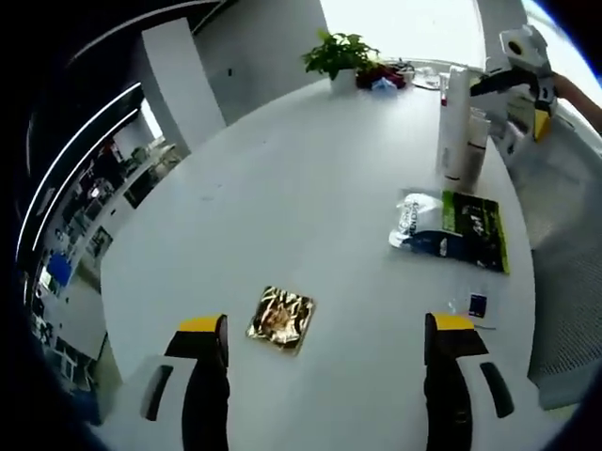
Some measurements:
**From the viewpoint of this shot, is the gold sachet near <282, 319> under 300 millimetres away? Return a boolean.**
True

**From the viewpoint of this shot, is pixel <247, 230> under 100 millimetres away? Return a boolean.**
False

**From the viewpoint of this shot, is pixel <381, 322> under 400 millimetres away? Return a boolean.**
True

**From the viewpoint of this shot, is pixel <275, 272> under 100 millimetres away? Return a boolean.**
False

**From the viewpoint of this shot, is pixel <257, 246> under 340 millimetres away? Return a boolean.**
True

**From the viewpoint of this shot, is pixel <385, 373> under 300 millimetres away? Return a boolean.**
True

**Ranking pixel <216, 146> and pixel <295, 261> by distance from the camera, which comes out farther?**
Pixel <216, 146>.

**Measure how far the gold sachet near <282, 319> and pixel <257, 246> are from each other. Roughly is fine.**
114 millimetres.

